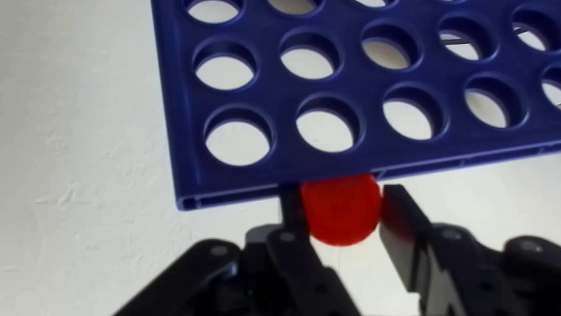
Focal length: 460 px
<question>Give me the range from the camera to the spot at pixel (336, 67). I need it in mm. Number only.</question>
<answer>191</answer>
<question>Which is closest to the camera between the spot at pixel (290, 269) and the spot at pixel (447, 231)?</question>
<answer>spot at pixel (290, 269)</answer>
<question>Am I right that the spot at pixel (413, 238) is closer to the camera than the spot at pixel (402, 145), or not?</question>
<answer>yep</answer>
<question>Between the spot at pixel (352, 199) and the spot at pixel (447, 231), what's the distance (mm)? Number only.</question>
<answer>41</answer>
